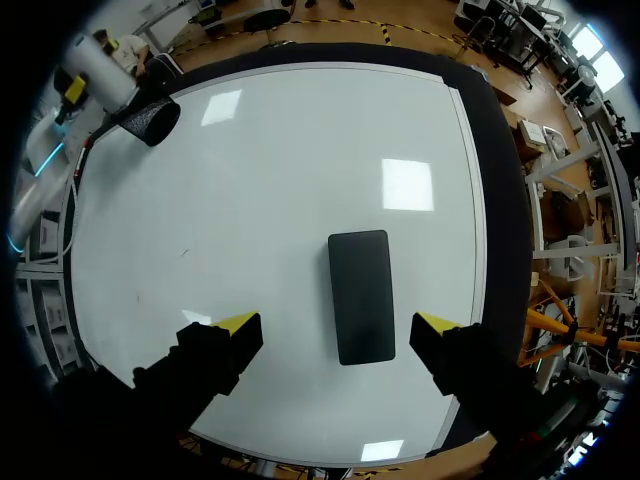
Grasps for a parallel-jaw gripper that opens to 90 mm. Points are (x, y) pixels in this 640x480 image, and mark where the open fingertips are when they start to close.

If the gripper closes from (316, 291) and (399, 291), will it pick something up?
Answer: Yes

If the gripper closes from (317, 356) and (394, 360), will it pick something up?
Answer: No

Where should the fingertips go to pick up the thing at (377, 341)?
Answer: [[321, 299], [396, 291]]

